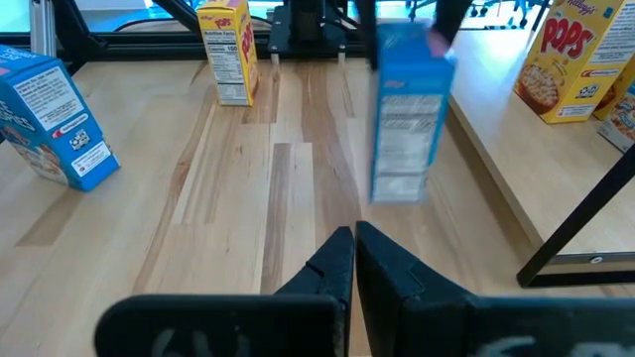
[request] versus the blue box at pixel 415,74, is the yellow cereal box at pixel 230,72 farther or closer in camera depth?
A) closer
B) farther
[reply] B
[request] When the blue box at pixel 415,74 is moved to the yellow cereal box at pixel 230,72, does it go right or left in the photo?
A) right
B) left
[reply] B
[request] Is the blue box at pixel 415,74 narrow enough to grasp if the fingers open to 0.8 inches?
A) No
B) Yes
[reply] A
